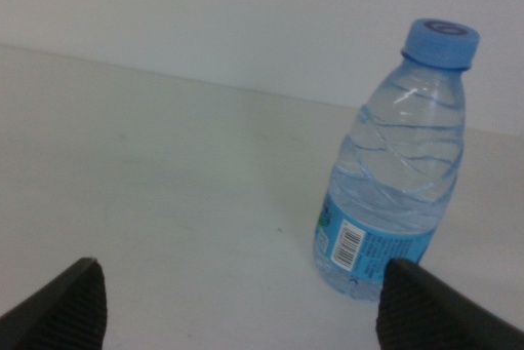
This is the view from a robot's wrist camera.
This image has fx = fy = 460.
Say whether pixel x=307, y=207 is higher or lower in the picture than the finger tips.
Higher
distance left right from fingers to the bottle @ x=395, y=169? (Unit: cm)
8 centimeters to the right
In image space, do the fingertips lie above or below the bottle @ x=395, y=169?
Below
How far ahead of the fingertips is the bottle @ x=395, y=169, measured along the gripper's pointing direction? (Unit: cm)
About 10 centimeters
